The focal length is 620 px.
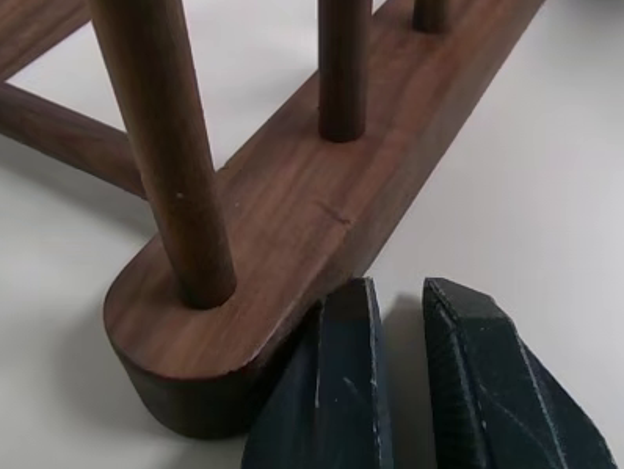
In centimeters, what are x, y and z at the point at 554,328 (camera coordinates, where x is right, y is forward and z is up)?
(4.1, 10.2, -1.6)

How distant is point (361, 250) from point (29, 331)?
56mm

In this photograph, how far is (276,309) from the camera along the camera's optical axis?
8.4 centimetres

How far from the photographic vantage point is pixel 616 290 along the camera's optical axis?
0.11m

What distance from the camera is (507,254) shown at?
112 mm

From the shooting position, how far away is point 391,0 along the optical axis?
0.449 ft

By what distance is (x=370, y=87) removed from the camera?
0.12 meters

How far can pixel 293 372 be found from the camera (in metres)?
0.08

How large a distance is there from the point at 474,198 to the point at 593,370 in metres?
0.04

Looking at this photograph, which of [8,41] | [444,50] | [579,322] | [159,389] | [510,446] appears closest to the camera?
[510,446]

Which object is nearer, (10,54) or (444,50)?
(444,50)

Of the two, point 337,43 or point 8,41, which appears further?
point 8,41

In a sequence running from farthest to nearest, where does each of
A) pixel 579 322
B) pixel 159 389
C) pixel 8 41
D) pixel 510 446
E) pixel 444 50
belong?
pixel 8 41 → pixel 444 50 → pixel 579 322 → pixel 159 389 → pixel 510 446

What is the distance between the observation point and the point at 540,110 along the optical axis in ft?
0.46

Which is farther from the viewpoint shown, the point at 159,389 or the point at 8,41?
the point at 8,41

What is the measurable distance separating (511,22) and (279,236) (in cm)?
8.7

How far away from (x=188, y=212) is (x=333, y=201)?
0.03 metres

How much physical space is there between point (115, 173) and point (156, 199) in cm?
4.4

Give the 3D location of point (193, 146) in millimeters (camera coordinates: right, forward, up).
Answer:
(-13, 70, 10)

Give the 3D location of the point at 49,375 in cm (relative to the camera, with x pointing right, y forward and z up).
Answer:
(-4.1, 9.8, -2.2)

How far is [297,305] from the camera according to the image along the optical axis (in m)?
0.09

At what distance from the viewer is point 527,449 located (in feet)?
0.20
